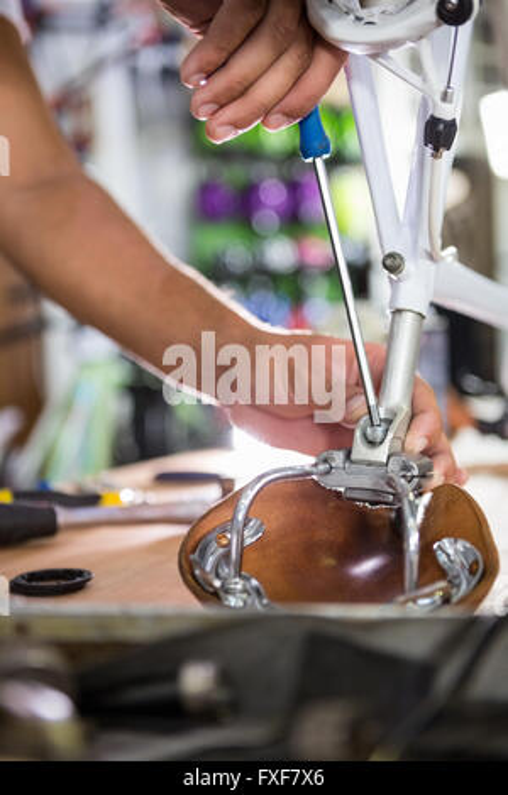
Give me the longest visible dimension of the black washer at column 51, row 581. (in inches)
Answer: Approximately 2.3 in.
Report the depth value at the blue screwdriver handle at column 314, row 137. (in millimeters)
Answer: It's 1063 mm away.
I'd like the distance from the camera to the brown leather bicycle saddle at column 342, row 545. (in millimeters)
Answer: Estimated at 1099 mm.
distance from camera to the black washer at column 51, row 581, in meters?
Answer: 1.220 m, roughly.
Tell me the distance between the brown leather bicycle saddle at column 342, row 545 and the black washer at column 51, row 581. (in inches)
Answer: About 9.6 in, straight-line.
